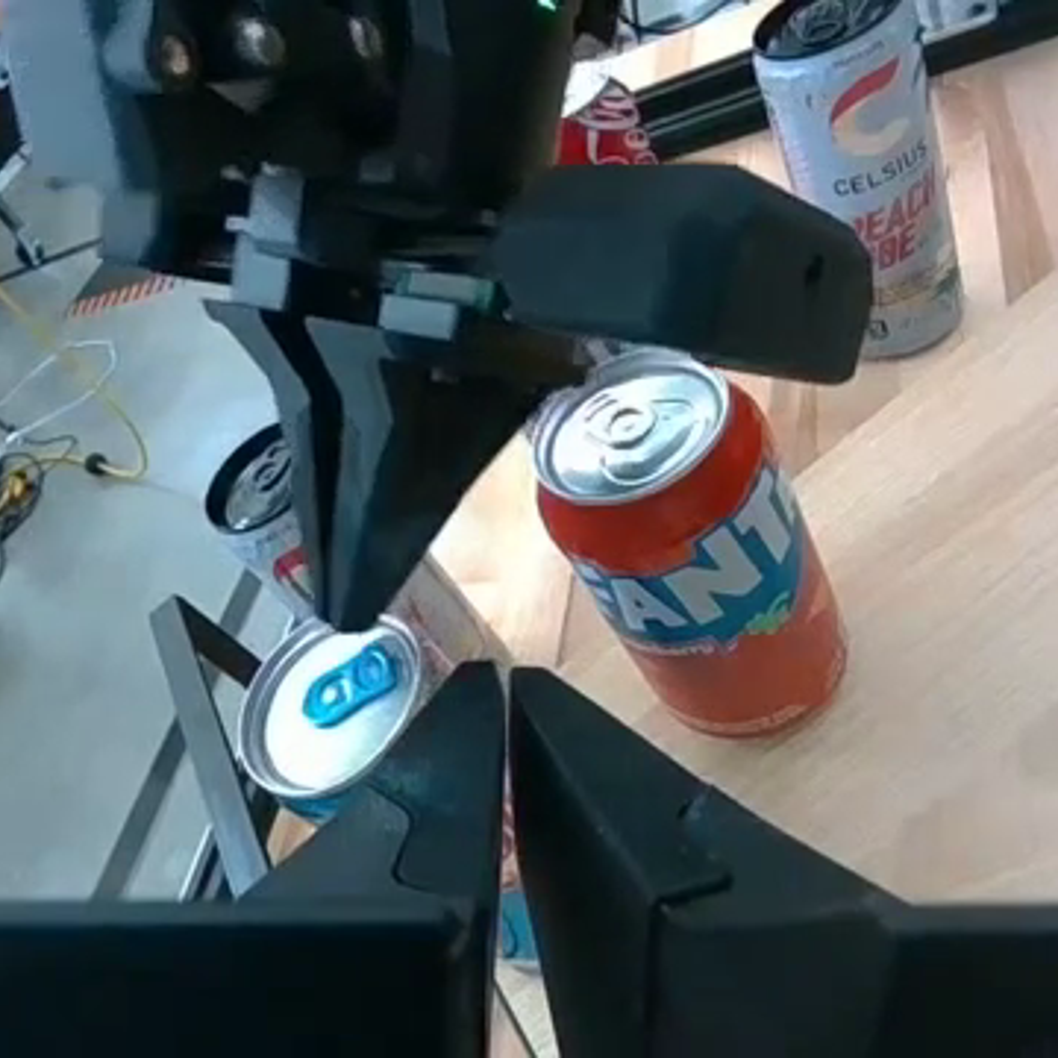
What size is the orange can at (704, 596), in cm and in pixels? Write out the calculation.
True size ≈ 12.4 cm
Endpoints: (611, 363), (760, 734)
Size in the image = √((760 - 611)² + (734 - 363)²) = 400 px
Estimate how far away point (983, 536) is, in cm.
31.3
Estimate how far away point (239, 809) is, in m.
0.219
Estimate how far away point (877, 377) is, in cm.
43.2
